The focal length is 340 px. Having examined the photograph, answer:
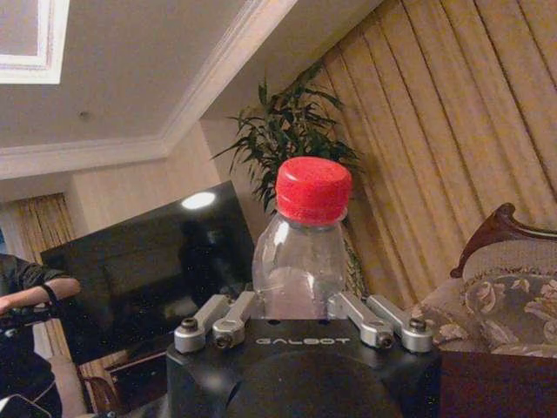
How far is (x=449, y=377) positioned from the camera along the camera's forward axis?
1.707ft

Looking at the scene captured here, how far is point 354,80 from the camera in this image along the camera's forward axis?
2.572m

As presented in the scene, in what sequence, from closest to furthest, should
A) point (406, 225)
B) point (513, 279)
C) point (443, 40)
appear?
1. point (513, 279)
2. point (443, 40)
3. point (406, 225)

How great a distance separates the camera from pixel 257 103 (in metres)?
3.065

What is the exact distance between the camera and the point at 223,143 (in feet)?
9.854

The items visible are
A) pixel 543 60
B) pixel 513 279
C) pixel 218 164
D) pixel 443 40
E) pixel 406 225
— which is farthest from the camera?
pixel 218 164

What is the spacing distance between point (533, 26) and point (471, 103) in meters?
0.436

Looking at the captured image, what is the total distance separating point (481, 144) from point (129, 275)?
2.617 meters

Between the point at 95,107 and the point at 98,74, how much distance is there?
1.384 feet

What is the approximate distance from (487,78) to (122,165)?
300.6cm

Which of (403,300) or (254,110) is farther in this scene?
(254,110)

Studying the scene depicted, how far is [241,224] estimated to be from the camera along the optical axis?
255.7cm

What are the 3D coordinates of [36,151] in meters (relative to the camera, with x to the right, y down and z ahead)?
(-1.986, -0.498, 2.818)

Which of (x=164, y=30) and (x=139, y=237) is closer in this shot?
(x=164, y=30)

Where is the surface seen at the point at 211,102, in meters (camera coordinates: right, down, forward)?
(-0.502, -0.862, 2.682)

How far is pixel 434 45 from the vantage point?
2.087 m

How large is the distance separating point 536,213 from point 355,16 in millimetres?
1672

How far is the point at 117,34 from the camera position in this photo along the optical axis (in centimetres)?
192.3

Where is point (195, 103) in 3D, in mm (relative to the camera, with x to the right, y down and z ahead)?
(-667, -912, 2859)

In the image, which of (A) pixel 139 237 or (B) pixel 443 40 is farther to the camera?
(A) pixel 139 237

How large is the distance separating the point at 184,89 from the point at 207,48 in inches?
20.57

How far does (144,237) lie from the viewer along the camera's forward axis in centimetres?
265.7

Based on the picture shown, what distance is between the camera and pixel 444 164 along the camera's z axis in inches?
87.11
